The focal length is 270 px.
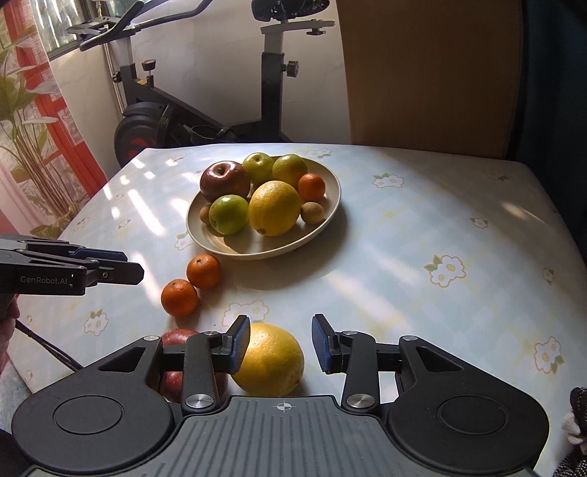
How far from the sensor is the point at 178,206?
411 mm

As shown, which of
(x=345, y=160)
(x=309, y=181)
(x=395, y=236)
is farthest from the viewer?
(x=345, y=160)

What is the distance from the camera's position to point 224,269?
0.306 metres

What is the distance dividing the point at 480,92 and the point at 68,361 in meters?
0.708

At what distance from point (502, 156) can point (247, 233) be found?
49.4 cm

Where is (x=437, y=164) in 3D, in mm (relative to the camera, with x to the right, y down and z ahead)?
(250, -147, 368)

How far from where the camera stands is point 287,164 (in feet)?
1.127

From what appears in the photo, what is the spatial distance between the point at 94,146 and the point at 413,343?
4.822ft

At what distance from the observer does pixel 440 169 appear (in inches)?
14.15

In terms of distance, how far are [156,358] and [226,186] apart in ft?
0.920

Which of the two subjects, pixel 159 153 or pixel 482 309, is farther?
pixel 159 153

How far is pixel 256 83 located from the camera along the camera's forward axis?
38.53 inches

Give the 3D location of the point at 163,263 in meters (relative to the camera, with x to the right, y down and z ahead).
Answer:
(-0.150, 0.008, 0.331)

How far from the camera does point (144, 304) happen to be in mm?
293

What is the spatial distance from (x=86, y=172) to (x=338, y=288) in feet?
3.116

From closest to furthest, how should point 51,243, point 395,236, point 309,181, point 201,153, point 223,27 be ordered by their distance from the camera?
1. point 51,243
2. point 395,236
3. point 309,181
4. point 201,153
5. point 223,27

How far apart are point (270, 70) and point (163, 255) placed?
2.136 ft

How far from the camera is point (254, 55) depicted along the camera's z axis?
879 millimetres

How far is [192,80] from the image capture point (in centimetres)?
101.5

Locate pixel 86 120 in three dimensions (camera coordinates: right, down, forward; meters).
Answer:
(-0.931, -0.656, 0.947)

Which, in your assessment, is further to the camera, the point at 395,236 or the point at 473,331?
the point at 395,236

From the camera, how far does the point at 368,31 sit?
0.303 meters

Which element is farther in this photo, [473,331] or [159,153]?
[159,153]
